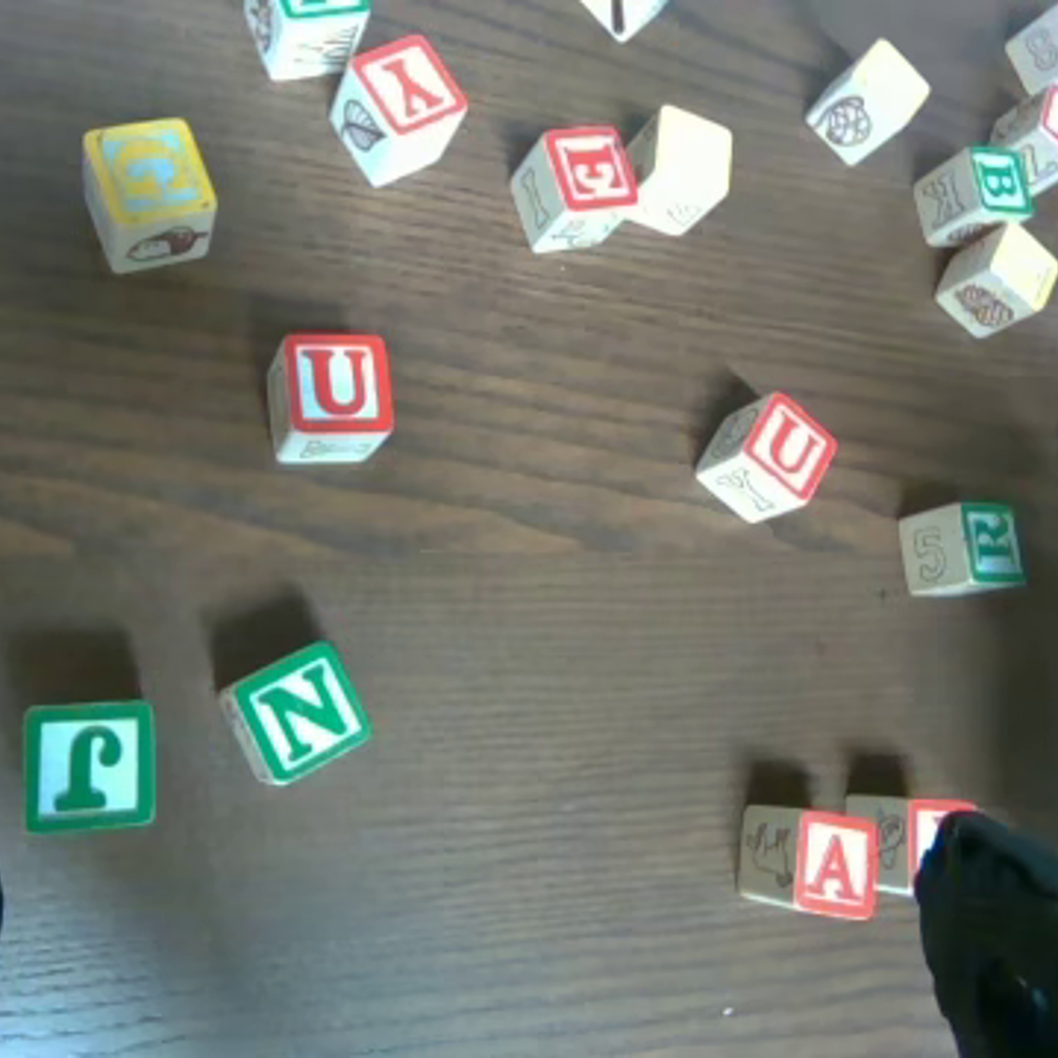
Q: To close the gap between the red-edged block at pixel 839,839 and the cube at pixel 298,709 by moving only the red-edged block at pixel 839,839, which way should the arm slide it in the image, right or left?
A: left
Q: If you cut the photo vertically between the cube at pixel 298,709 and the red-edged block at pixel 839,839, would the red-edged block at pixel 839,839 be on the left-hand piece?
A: no
